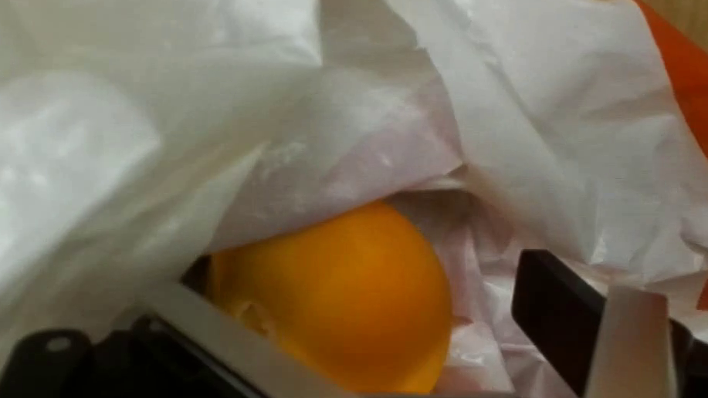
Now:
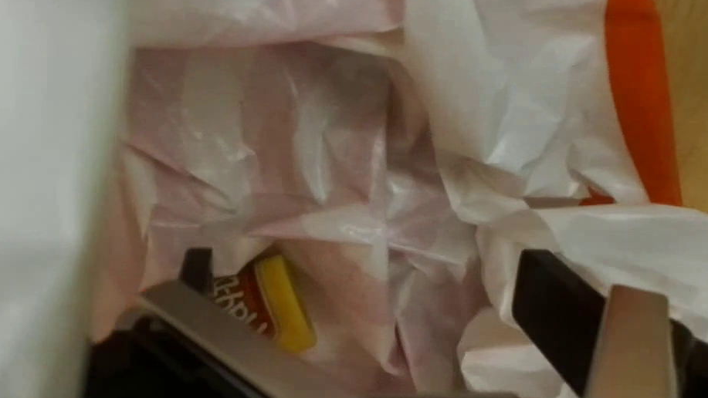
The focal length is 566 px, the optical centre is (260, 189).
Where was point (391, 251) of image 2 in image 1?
[506, 352]
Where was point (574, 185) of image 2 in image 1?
[698, 258]
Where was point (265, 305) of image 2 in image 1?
out of view
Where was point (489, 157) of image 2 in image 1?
[591, 258]
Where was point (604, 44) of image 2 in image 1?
[683, 119]
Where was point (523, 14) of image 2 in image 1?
[585, 115]
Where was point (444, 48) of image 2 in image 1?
[510, 171]
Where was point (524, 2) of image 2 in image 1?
[582, 105]
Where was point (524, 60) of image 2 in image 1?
[600, 155]
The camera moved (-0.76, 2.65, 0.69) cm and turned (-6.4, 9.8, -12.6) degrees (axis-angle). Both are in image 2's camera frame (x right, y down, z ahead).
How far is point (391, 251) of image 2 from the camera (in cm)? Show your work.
In image 1: (506, 352)
Lens distortion: small
With the camera's turn undone = (506, 352) rotated by (6.4, -9.8, 12.6) degrees = (363, 315)
Parallax in y = 315 − 251 = 64 px
Pixels from centre = 315 − 189 = 126 px
Depth = (focal length × move down − pixels from centre × move ahead) ÷ parallax = (566 × 2.65 − 126 × 0.69) ÷ 64 = (1499.9 − 86.94) ÷ 64 = 1412.96 ÷ 64 = 22.1 cm
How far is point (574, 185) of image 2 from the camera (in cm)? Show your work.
In image 1: (698, 258)
Lens distortion: small
With the camera's turn undone = (698, 258) rotated by (6.4, -9.8, 12.6) degrees = (541, 264)
Parallax in y = 264 − 185 = 79 px
Pixels from centre = 264 − 189 = 75 px
Depth = (focal length × move down − pixels from centre × move ahead) ÷ parallax = (566 × 2.65 − 75 × 0.69) ÷ 79 = (1499.9 − 51.75) ÷ 79 = 1448.15 ÷ 79 = 18.3 cm
